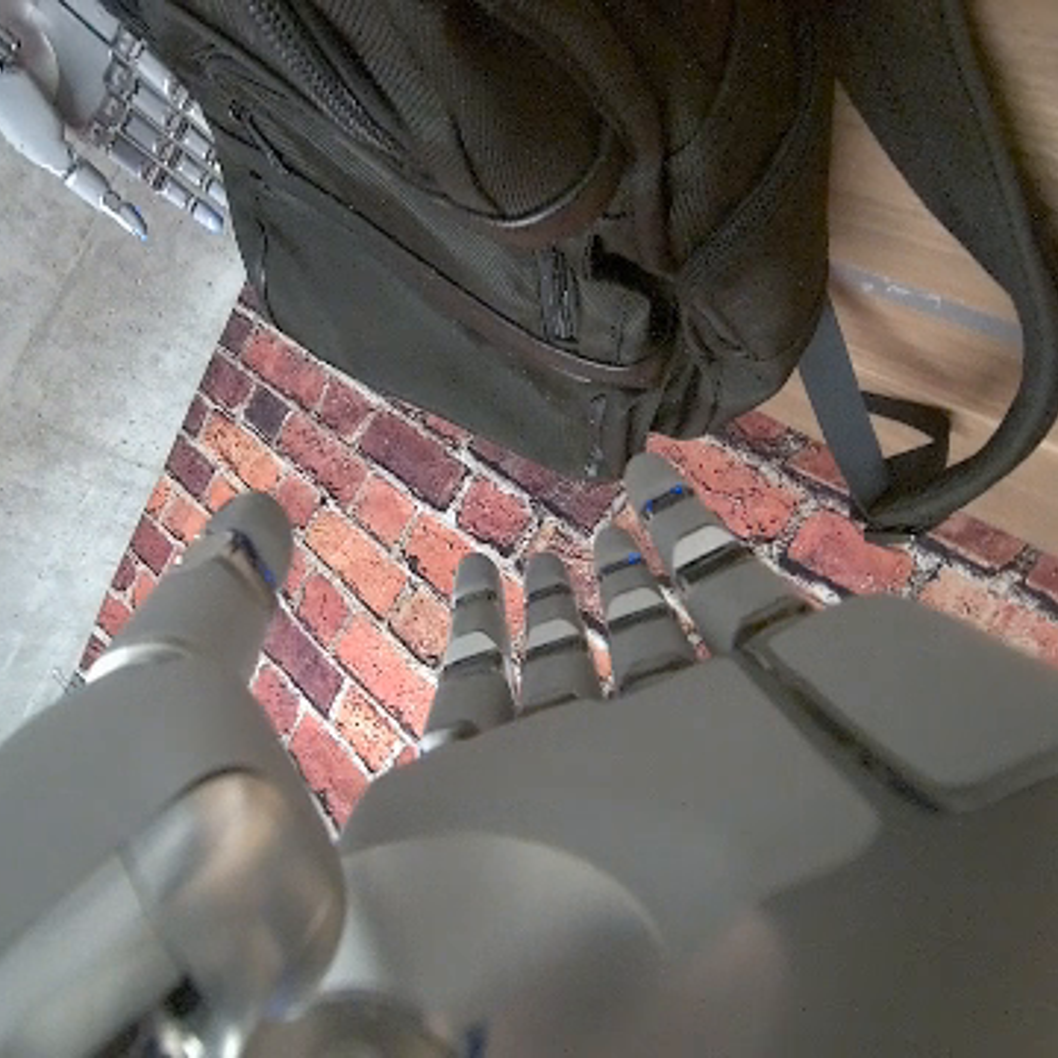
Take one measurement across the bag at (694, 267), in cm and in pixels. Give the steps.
Real span ≈ 41.6 cm
Edges: (248, 267), (1056, 267)
Span in the image = 1056 − 248 = 808 px
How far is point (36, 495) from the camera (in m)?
1.07
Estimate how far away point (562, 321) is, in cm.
29.4
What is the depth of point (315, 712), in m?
0.80
